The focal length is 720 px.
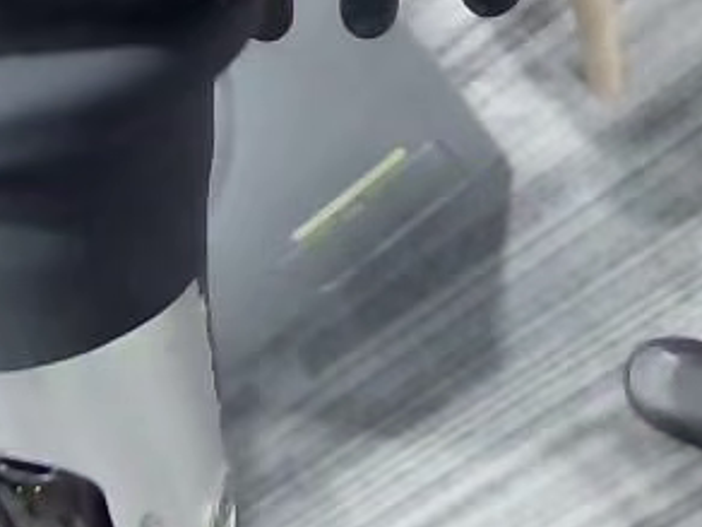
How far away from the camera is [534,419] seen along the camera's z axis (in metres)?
0.57

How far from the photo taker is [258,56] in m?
0.32

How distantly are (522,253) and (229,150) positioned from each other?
30.0 cm

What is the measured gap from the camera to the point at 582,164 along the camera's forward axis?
1.882 feet

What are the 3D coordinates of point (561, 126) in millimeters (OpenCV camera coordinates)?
(168, -111, 584)

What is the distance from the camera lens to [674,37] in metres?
0.56

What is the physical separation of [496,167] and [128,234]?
1.785 ft

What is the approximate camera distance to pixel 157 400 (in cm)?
6.1

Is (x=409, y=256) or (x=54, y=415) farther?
(x=409, y=256)

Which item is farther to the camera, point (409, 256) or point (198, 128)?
point (409, 256)

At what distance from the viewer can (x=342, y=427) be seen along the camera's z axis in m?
0.63

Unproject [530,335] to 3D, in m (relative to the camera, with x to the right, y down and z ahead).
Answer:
(0.136, 0.054, 0.576)

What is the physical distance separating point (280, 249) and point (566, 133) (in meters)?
0.26

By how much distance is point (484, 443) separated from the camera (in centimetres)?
58.0

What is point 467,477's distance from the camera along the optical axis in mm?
582

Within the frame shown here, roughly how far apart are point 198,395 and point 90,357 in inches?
0.56

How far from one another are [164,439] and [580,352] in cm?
53.2

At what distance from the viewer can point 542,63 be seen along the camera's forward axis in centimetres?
59.8

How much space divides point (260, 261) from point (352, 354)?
180 mm

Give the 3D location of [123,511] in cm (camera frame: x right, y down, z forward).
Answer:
(-1.9, 2.1, 6.4)
